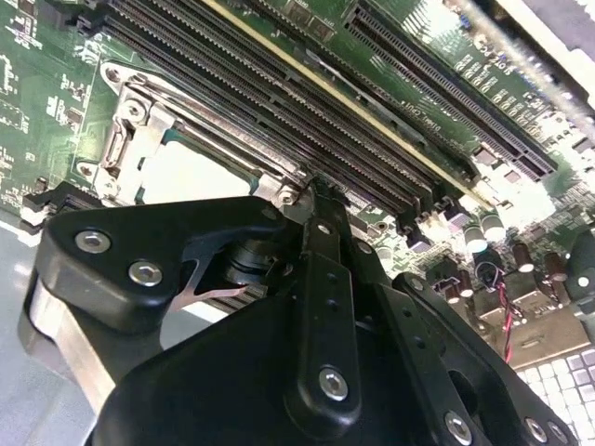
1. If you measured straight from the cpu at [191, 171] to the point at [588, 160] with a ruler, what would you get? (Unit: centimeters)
About 15.1 centimeters.
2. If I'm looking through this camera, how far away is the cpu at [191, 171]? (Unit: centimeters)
About 15.3 centimeters.
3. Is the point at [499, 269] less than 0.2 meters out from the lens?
Yep.
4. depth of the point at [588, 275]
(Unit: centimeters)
About 15.4 centimeters.
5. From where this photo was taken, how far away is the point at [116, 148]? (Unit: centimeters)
About 15.2 centimeters.
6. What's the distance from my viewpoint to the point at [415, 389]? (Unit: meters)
About 0.069 meters.
